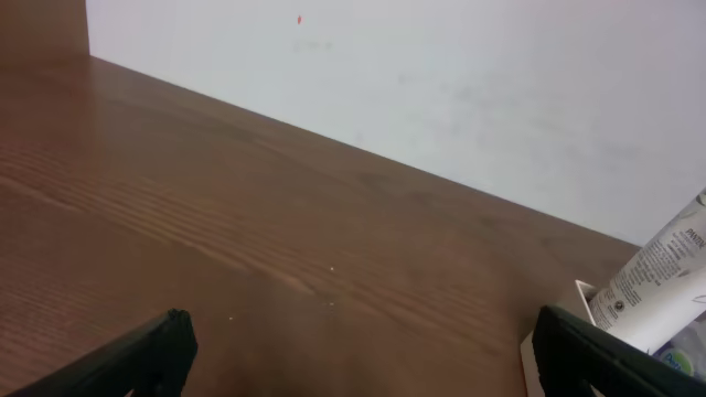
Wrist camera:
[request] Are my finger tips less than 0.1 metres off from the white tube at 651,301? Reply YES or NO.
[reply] NO.
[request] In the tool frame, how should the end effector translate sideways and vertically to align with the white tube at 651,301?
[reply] Right by 0.193 metres / down by 0.089 metres.
